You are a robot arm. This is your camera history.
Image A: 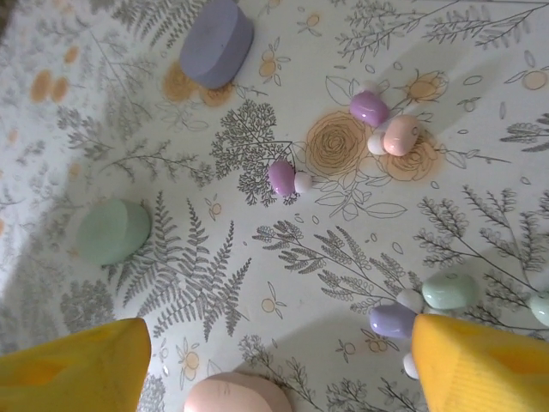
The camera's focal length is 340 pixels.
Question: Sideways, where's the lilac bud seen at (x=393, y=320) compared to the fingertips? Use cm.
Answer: Right by 5.3cm

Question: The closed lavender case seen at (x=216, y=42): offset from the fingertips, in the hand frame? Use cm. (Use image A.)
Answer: Left by 4.0cm, then up by 7.6cm, then forward by 17.7cm

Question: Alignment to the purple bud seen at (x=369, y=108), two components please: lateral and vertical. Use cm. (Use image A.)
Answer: Right by 4.9cm, then up by 4.3cm

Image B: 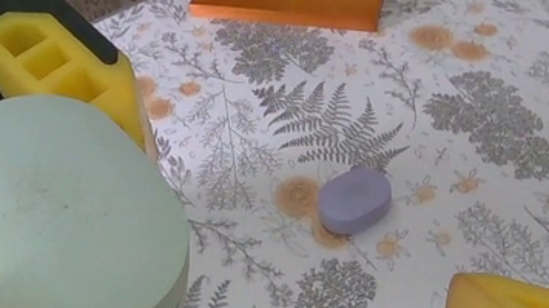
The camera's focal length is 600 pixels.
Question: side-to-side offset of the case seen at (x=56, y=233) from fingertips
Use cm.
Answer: Left by 2.8cm

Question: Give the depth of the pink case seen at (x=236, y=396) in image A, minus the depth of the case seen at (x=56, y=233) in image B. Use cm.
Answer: 6.6cm

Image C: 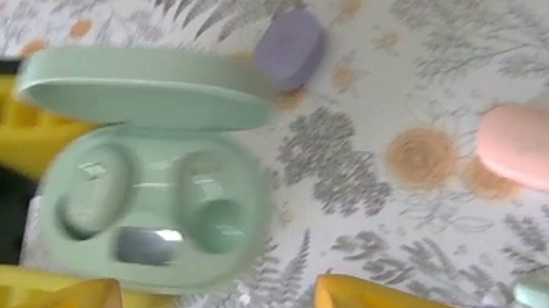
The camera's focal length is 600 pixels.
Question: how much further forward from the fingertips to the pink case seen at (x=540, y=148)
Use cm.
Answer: Roughly 20.4cm

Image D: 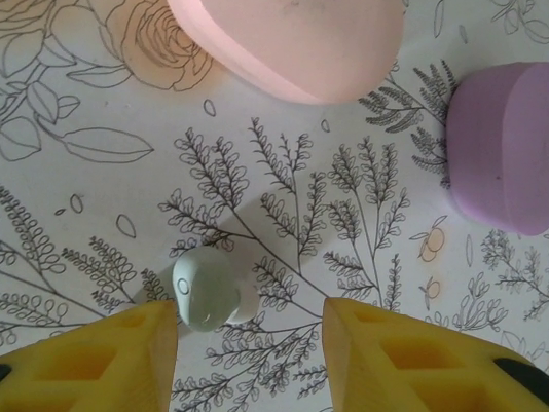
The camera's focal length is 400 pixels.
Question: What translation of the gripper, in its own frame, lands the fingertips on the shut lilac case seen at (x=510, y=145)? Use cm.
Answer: Right by 8.1cm, then up by 2.5cm, then forward by 4.4cm

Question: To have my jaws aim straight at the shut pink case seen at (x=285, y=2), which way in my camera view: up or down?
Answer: Up

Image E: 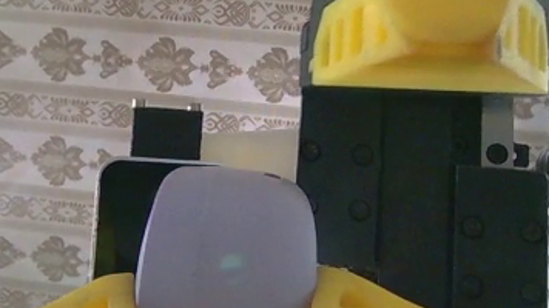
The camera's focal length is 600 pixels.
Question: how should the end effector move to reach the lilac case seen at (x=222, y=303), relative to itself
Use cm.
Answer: Right by 0.0cm, then up by 1.1cm, then back by 0.9cm

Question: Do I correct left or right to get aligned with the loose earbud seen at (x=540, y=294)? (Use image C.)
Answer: Right

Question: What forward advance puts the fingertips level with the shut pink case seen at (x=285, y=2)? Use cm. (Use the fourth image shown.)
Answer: Roughly 1.9cm

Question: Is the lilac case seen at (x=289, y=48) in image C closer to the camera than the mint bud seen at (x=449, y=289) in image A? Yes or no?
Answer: No

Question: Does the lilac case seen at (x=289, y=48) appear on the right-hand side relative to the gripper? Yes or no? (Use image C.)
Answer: Yes

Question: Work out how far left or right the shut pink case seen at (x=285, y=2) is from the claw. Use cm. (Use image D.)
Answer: Right by 0.7cm

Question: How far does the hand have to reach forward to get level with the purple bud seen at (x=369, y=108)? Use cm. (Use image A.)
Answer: Roughly 11.3cm

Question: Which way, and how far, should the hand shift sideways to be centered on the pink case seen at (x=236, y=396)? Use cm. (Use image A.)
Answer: Left by 2.2cm

